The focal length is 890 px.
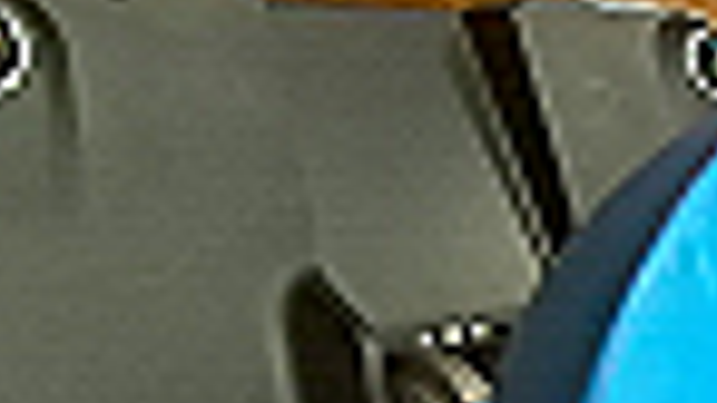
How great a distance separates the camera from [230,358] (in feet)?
1.604

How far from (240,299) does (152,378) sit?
64 millimetres

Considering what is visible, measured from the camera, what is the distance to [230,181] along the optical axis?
518 mm

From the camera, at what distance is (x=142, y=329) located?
48.3 cm

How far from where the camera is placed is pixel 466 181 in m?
0.609

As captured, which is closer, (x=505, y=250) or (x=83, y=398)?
(x=83, y=398)

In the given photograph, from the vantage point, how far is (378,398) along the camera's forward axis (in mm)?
464

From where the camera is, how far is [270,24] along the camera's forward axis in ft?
1.820

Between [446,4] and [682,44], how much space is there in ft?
1.092

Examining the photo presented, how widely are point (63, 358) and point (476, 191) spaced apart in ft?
0.950

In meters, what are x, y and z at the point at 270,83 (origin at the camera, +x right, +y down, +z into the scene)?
(-0.054, -0.072, 0.542)

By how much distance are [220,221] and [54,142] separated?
0.337 feet

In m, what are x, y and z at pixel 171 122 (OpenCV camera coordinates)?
(-0.109, -0.046, 0.516)

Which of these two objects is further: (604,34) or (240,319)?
(604,34)

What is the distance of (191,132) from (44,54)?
0.094m

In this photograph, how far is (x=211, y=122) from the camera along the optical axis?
52.3 cm

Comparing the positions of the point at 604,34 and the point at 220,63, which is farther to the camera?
the point at 604,34

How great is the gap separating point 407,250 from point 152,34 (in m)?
0.205

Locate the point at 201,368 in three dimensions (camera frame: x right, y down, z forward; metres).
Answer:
(-0.085, 0.091, 0.484)

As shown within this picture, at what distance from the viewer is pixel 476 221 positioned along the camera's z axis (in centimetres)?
59.9

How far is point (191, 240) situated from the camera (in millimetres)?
503
